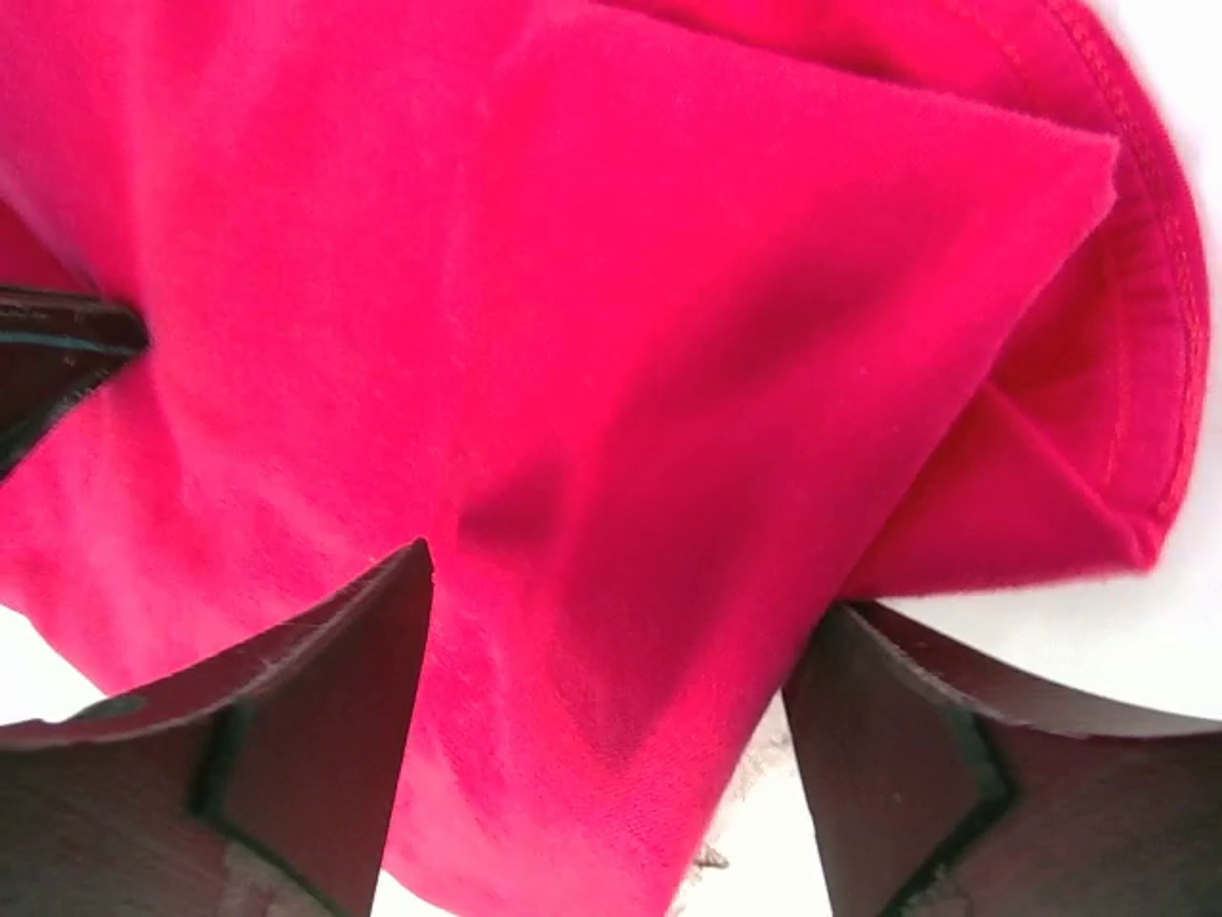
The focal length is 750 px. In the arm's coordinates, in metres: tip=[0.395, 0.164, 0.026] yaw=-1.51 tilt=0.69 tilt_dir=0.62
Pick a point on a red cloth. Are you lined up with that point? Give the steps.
Red cloth: at (718, 316)
Where the gripper would land, going straight down: (597, 564)
Error right in the image ≈ 0.026 m
Error up in the image ≈ 0.052 m
Image right, in the arm's axes = (cos(yaw), sin(yaw)) = (cos(-1.51), sin(-1.51)) = (0.061, -0.998)
Image up, in the arm's axes = (-sin(yaw), cos(yaw)) = (0.998, 0.061)
Move = error right × image right + error up × image up = 0.026 × (0.061, -0.998) + 0.052 × (0.998, 0.061) = (0.053, -0.023) m
New position = tip + move = (0.395, 0.164) + (0.053, -0.023) = (0.448, 0.141) m
Length of the move = √(0.053² + (-0.023)²) = 0.058 m
Lined up (within 0.02 m)? 0.058 ≥ 0.02, so no
